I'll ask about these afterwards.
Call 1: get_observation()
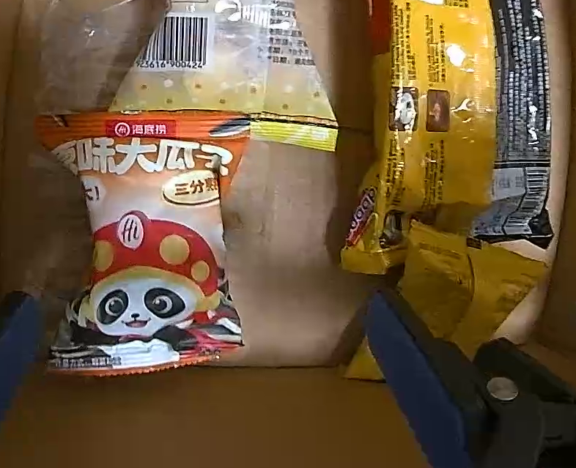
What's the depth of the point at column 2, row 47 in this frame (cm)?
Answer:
14.0 cm
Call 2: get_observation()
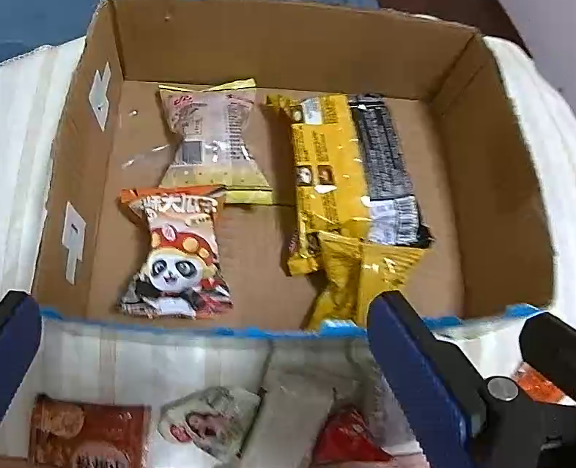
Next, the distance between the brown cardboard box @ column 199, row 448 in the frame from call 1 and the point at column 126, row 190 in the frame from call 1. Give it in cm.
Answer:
9.7 cm
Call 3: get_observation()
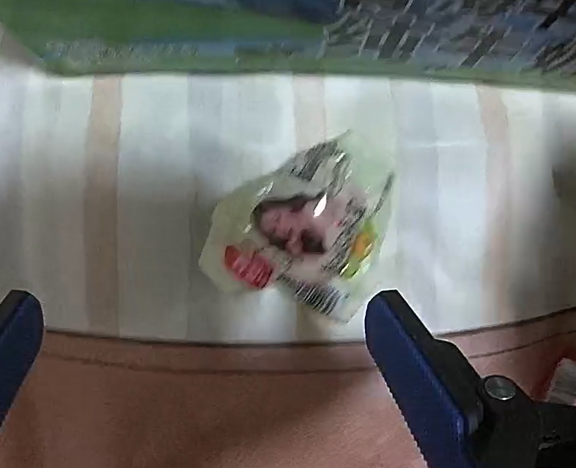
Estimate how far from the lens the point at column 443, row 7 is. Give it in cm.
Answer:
10.5 cm
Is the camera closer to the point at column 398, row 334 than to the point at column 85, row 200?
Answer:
Yep
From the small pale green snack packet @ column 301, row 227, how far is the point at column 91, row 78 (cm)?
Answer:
9.9 cm
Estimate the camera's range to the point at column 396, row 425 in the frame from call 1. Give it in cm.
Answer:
17.6 cm
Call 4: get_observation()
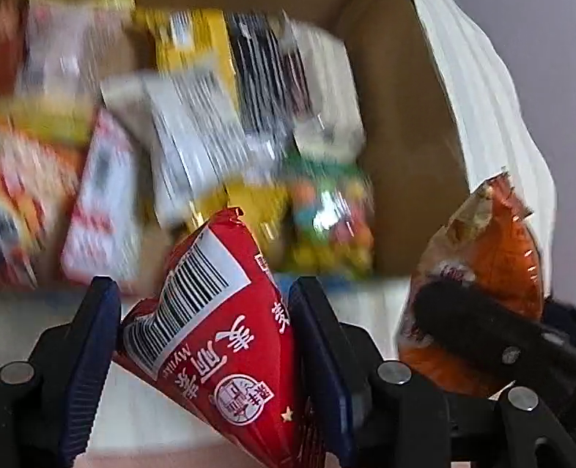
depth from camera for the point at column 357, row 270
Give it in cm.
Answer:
33.1 cm
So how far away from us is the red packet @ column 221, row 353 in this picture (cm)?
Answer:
10.0 cm
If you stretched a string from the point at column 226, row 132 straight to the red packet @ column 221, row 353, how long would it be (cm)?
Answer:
19.3 cm
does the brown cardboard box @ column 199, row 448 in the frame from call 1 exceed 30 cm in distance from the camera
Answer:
Nope
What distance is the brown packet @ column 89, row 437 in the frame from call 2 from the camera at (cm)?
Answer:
28.9 cm
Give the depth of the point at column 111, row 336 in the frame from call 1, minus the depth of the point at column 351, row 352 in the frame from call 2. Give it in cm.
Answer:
-19.9 cm
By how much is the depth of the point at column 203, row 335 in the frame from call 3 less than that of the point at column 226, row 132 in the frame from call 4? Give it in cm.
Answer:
11.0 cm
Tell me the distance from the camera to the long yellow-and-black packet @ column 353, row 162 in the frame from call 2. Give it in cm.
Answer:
36.5 cm
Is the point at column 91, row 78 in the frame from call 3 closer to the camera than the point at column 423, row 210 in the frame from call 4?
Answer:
Yep
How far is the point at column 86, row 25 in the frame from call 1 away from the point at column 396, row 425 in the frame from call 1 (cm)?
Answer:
21.4 cm
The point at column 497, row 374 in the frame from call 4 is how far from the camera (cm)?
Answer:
12.5 cm
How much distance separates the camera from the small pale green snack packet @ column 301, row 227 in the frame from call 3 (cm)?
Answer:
15.7 cm
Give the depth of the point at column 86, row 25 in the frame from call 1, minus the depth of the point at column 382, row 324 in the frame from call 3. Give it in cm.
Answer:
5.1 cm
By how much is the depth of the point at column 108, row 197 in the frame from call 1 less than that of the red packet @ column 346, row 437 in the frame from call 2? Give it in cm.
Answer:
16.3 cm
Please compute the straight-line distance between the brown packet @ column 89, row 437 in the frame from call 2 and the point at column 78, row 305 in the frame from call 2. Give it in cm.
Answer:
10.3 cm
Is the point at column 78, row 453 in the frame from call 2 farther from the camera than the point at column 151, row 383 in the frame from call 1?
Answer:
Yep
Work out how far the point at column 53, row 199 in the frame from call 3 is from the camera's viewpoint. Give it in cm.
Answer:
15.4 cm
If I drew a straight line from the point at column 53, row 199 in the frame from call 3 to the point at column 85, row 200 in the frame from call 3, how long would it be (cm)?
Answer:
1.3 cm
